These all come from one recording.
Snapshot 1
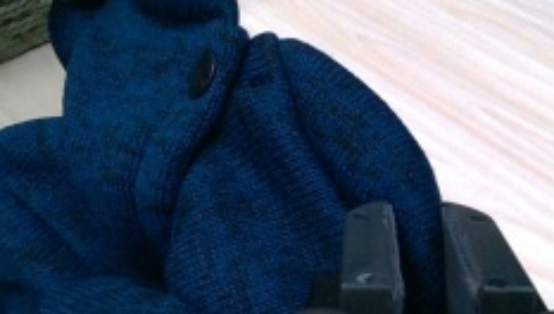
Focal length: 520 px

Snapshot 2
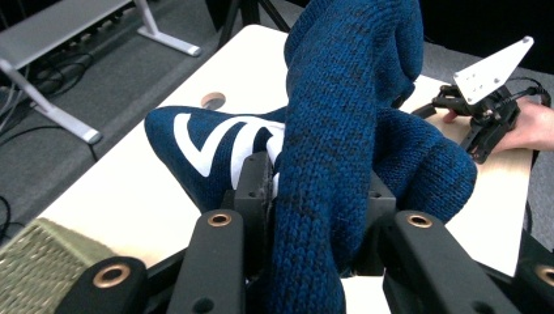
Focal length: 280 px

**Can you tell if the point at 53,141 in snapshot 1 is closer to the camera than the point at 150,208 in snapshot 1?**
No

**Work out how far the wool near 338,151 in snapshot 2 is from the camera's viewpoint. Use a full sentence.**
The distance between the lens and the wool near 338,151 in snapshot 2 is 2.9 in.

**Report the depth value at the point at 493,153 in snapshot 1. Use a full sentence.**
From where the picture was taken, the point at 493,153 in snapshot 1 is about 10.4 in away.

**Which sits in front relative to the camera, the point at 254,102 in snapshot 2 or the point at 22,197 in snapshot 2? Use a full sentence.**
In the comparison between the point at 254,102 in snapshot 2 and the point at 22,197 in snapshot 2, the closer to the camera is the point at 254,102 in snapshot 2.

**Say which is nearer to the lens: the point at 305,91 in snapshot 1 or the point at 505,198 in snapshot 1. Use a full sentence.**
Out of the point at 305,91 in snapshot 1 and the point at 505,198 in snapshot 1, closest to the camera is the point at 305,91 in snapshot 1.

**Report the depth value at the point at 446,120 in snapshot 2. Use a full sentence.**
The distance from the camera to the point at 446,120 in snapshot 2 is 18.6 in.

